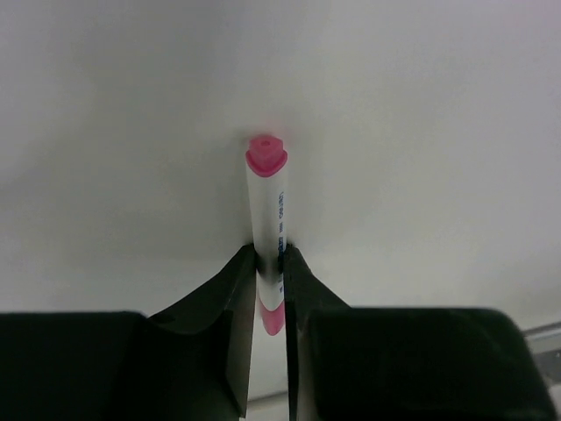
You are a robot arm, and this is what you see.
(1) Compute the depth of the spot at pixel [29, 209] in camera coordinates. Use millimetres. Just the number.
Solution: 129
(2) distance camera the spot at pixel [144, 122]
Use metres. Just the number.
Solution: 0.104
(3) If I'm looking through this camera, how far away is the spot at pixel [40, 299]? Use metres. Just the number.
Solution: 0.174
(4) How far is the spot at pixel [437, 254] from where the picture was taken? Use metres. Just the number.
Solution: 0.157
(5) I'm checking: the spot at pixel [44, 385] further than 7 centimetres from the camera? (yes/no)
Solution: no
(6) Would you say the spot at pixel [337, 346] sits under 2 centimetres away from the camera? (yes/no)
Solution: no
